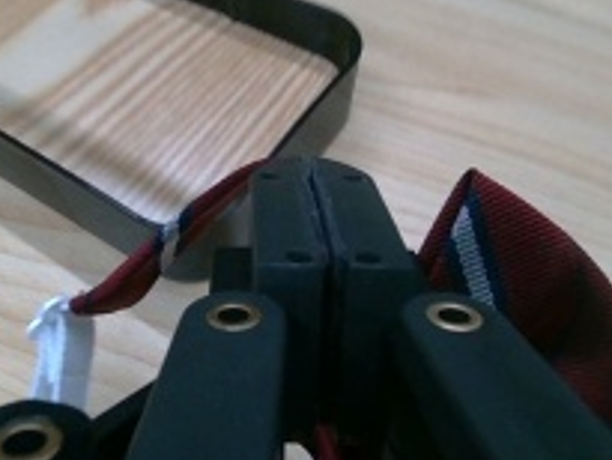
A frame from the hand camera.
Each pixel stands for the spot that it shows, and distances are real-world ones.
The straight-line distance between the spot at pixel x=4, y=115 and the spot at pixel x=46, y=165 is 0.052 metres.
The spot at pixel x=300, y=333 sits 0.080 metres from the camera.
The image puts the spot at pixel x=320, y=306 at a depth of 0.082 metres.
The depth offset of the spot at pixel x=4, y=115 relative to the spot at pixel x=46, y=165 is 0.037 metres.
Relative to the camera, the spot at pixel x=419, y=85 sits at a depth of 0.233 metres.
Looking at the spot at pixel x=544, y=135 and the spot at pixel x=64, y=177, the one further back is the spot at pixel x=544, y=135.
